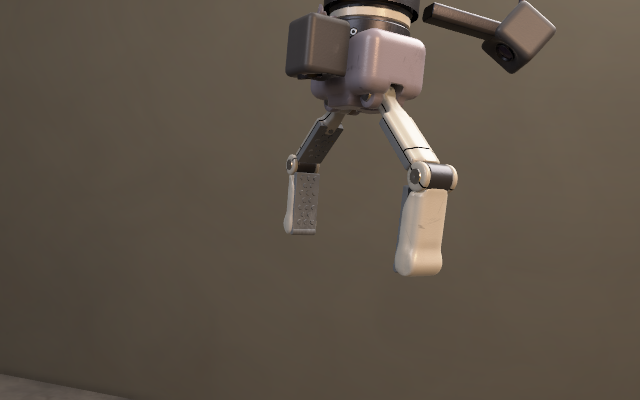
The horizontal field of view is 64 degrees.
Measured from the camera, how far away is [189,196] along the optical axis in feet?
6.612

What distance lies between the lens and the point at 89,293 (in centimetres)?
211.9

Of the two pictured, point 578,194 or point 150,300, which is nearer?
point 578,194

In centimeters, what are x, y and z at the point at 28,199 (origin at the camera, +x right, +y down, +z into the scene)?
(-122.8, -0.2, 215.4)

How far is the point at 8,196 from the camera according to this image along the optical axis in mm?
2171

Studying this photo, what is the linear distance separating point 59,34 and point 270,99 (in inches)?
37.03

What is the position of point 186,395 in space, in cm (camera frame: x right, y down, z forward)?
(-53.7, 78.7, 205.6)

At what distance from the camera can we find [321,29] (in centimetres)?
22.1

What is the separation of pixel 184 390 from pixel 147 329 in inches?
11.30

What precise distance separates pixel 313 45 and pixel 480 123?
5.531 feet

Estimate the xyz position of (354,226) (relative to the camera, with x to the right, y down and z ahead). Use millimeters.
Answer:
(128, 98, 1896)

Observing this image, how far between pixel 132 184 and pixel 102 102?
0.355 metres

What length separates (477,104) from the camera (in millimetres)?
1794

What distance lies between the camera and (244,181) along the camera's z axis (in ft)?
6.461

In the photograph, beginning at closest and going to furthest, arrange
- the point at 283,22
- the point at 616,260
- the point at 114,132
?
the point at 616,260 < the point at 283,22 < the point at 114,132

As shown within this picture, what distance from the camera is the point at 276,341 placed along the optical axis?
77.71 inches

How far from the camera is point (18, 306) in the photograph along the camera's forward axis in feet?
7.173

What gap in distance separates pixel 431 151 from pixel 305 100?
174.0 cm

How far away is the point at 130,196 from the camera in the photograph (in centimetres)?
206.4

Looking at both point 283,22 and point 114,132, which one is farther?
point 114,132

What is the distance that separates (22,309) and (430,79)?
6.317 ft

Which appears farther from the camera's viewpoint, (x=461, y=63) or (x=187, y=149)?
(x=187, y=149)

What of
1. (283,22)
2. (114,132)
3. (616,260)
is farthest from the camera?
(114,132)
